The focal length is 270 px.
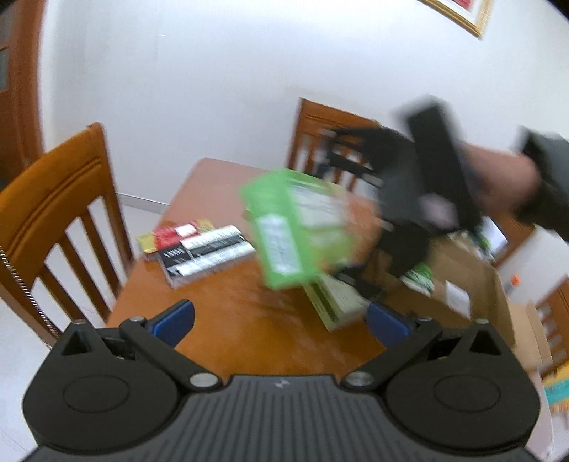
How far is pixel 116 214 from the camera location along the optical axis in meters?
0.528

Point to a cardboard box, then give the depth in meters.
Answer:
[473, 284], 0.491 meters

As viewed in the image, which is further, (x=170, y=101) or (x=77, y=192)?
(x=170, y=101)

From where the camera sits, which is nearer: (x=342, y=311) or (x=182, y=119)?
(x=342, y=311)

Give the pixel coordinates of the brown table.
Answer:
(249, 320)

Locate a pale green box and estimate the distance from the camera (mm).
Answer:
(338, 302), 350 mm

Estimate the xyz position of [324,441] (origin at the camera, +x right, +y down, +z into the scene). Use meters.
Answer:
(0.008, 0.037, 0.038)

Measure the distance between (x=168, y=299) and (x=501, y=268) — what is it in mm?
1546

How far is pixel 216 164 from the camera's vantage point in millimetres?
638

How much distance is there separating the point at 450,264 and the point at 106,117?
1.606 m

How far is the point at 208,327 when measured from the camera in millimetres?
326

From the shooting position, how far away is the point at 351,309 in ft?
1.137

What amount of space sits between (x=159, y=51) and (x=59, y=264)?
1.154 meters

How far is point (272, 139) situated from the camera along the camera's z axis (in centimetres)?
116.8

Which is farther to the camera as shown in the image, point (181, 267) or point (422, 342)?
point (181, 267)

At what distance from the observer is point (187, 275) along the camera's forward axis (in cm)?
35.2

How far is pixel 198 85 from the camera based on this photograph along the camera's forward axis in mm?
1004

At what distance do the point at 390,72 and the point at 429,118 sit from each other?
1.093 m

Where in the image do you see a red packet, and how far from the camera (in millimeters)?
[174, 233], 398 millimeters

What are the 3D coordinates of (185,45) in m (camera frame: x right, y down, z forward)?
(-0.423, -0.845, 0.877)

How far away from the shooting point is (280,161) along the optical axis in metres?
1.240
